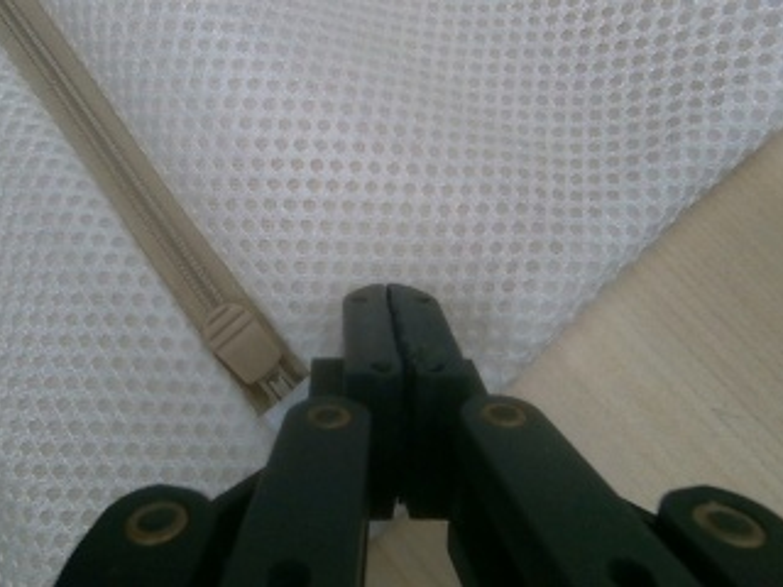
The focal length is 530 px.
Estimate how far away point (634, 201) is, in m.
0.114
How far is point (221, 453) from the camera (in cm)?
9.7
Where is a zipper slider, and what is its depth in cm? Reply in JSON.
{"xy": [238, 338], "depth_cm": 9.9}
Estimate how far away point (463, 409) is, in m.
0.068
